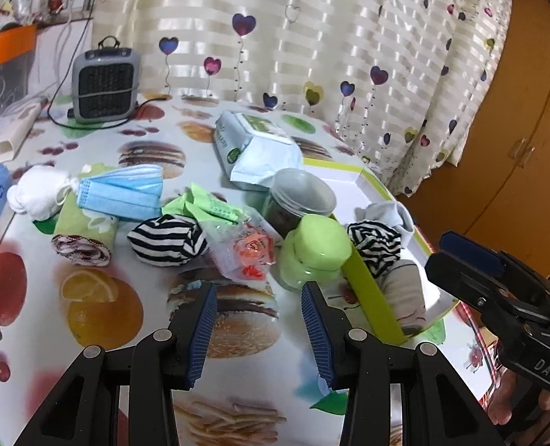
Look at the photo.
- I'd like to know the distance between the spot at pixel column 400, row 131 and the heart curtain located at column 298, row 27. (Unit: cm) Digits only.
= 56.0
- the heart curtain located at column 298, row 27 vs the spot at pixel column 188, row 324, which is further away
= heart curtain located at column 298, row 27
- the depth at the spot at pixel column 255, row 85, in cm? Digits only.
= 58.9
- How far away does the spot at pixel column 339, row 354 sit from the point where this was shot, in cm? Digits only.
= 7.1
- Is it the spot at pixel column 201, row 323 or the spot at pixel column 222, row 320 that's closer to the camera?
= spot at pixel column 201, row 323
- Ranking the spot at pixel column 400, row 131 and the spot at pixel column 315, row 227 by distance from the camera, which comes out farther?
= spot at pixel column 400, row 131
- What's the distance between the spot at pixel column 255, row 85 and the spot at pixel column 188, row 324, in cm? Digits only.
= 65.5
